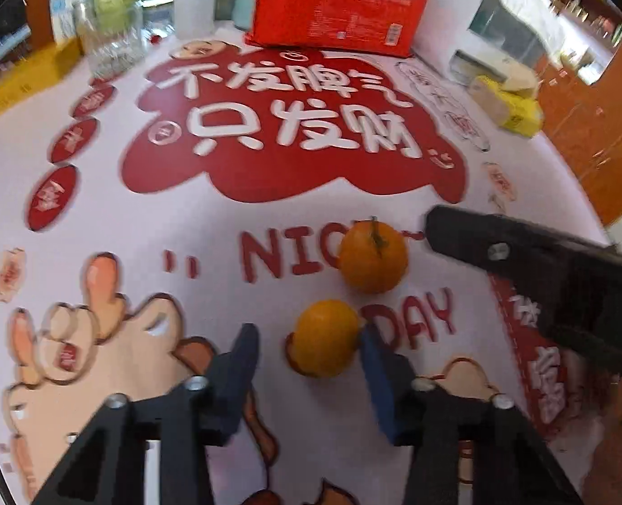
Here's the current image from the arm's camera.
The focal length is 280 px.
Judging from the image, how far is the spot at (361, 286) from the stemmed orange near (373, 256)? 1.8 cm
closest to cam between the spot at (436, 101) and the stemmed orange near (373, 256)? the stemmed orange near (373, 256)
Say the depth of the spot at (175, 145). 17.9 cm
Estimate the extra distance from the camera to the spot at (532, 170) compared with the spot at (361, 286). 17.3 cm
Is it the spot at (496, 357) or the spot at (238, 363) that's farther from the camera? the spot at (496, 357)
Less than 10 cm between the lens and the spot at (417, 477)? True or false? true
